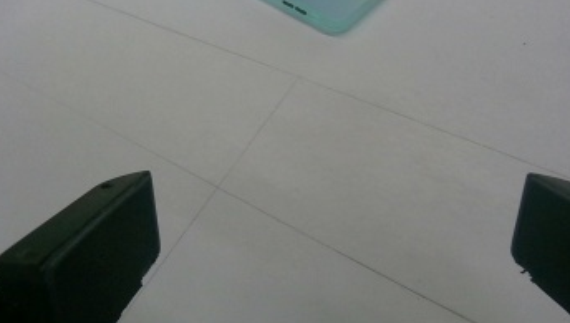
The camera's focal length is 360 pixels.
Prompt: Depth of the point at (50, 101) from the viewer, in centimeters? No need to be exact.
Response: 26 cm.

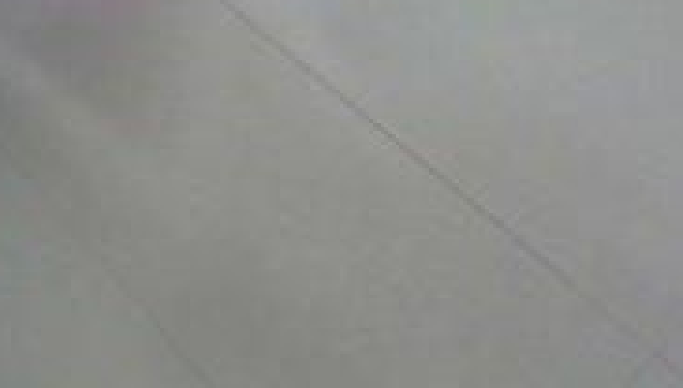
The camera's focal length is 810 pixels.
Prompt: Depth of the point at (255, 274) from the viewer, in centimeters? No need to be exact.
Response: 23 cm.

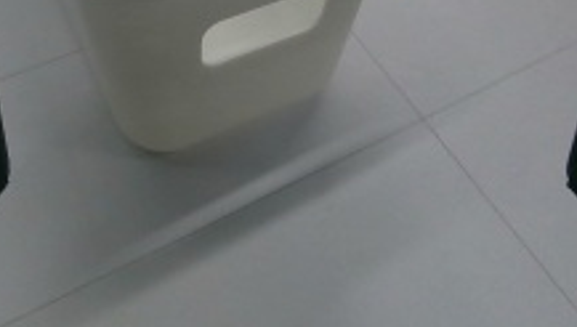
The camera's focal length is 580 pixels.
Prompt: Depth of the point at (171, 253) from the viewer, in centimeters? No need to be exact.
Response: 19 cm.

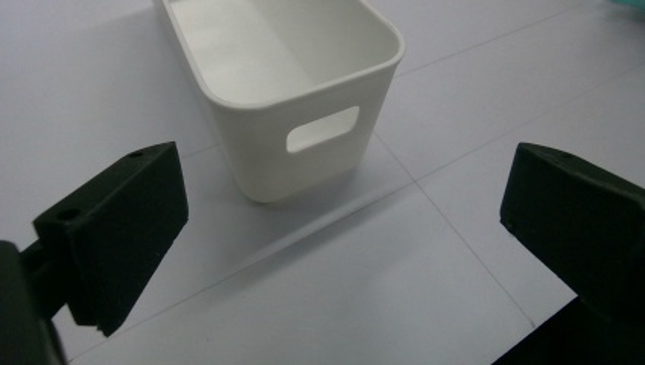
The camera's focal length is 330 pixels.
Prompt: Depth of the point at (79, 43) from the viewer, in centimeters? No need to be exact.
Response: 29 cm.

